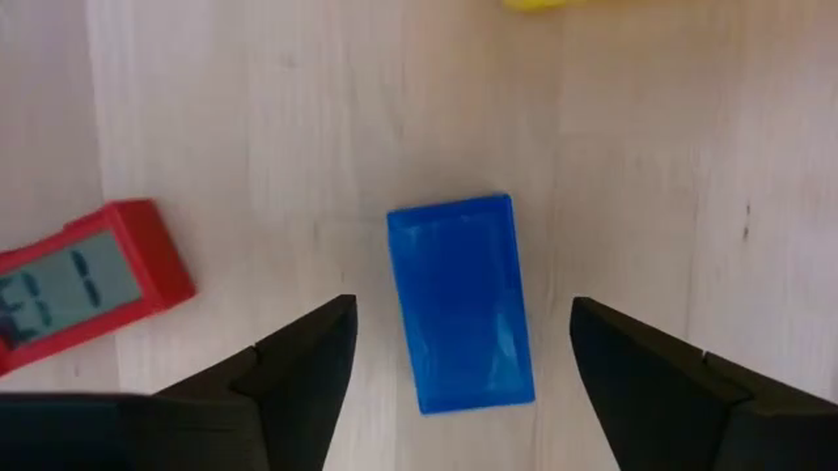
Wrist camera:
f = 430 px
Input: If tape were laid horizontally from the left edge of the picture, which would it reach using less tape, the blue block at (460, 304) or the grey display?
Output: the grey display
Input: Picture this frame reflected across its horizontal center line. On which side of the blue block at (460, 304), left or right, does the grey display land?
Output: left
